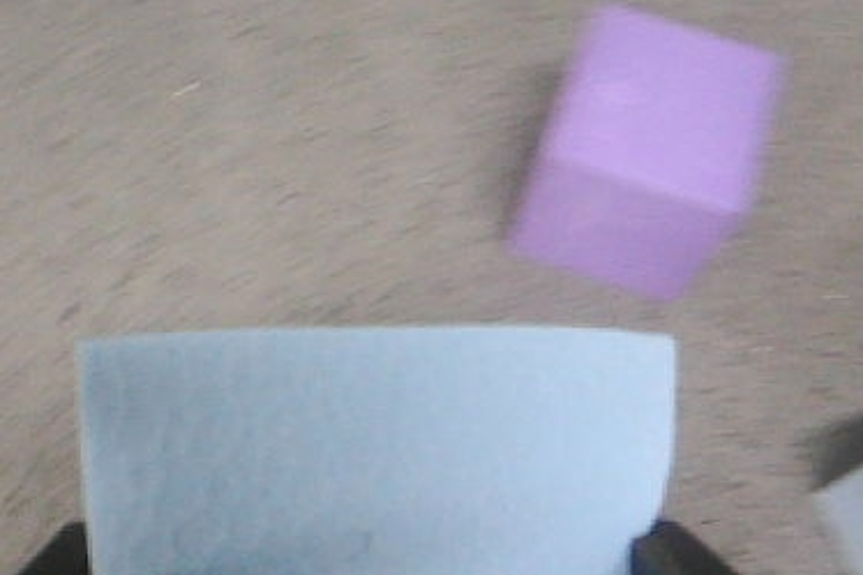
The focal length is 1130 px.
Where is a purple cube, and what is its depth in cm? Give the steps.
Position in the image: (642, 181)
Opposite edges: (611, 281), (692, 28)
Apparent span = √((692 - 611)² + (281 - 28)²) = 266 px
Real span ≈ 8.2 cm
Distance = focal length × real span / apparent span = 1130 × 8.2 / 266 = 34.8 cm
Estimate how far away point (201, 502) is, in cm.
9.7
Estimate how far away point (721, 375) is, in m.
0.371
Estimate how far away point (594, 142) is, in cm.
33.1
